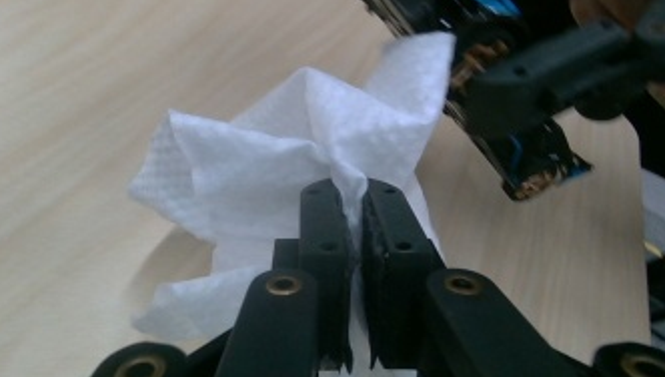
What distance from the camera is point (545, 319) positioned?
9.28 inches

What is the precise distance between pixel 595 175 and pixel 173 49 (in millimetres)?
309

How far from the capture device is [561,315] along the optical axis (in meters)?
0.24

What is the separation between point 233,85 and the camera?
248mm

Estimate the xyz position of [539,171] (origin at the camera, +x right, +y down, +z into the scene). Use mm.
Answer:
(82, -7, 177)

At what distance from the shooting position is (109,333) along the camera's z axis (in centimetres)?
15.5

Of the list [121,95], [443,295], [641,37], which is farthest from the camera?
[121,95]

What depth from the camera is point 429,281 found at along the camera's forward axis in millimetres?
63

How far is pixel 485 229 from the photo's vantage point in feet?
0.85

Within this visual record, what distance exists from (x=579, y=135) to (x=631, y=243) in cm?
9.8

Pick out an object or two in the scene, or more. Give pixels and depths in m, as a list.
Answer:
- crumpled white wipe (283, 163): 0.099 m

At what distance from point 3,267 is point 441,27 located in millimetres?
175

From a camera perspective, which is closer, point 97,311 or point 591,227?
point 97,311

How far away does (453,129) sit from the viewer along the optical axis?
30.2cm

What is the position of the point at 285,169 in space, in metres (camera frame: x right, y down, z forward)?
(-0.011, -0.004, 0.099)

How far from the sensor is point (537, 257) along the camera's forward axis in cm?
26.0

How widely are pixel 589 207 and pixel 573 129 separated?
0.272 feet

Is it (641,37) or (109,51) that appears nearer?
(641,37)
